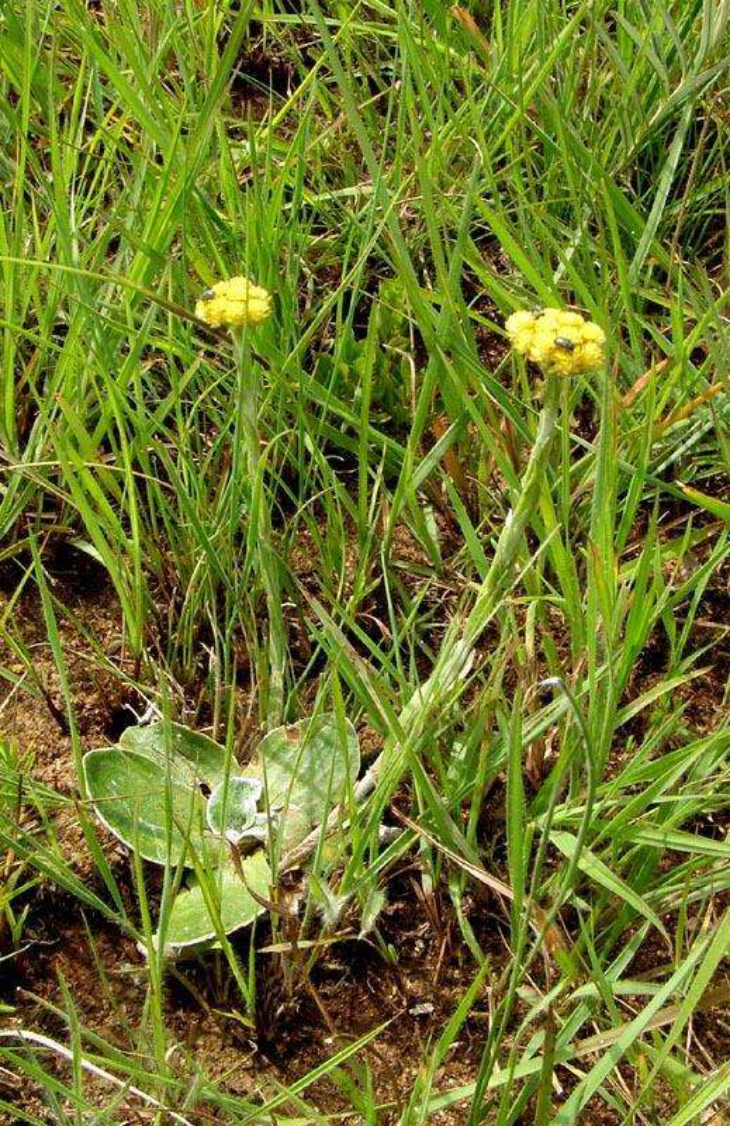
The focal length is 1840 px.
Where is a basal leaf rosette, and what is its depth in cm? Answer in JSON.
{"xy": [218, 811], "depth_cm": 60.7}
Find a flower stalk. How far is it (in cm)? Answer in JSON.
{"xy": [238, 318], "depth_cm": 55.2}
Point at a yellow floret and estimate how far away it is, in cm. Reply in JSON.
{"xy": [557, 341], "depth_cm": 52.5}
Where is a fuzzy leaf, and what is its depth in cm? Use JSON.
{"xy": [145, 804], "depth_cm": 61.2}
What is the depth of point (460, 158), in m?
0.739
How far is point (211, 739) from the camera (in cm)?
62.3
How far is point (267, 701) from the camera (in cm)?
63.3
